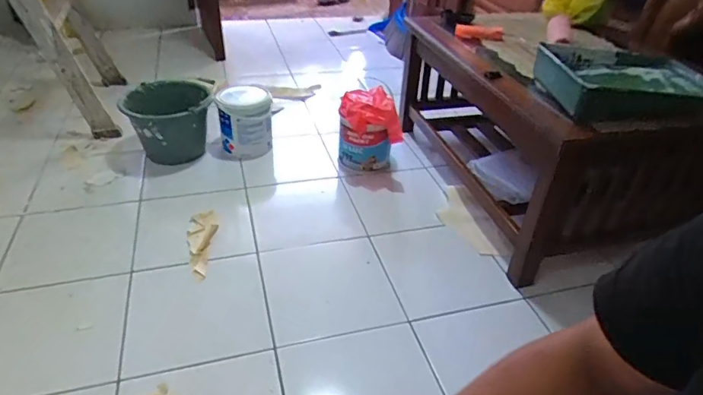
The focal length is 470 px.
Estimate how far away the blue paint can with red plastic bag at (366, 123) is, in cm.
145.2
